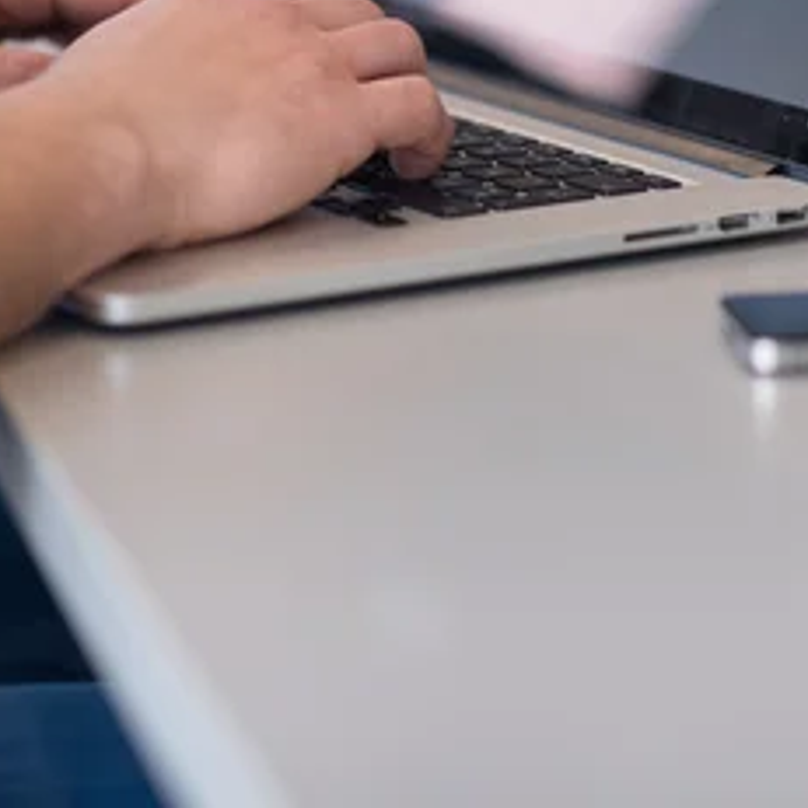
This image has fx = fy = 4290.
In camera coordinates, the laptop keyboard near (487, 180) has a depth of 4 ft.
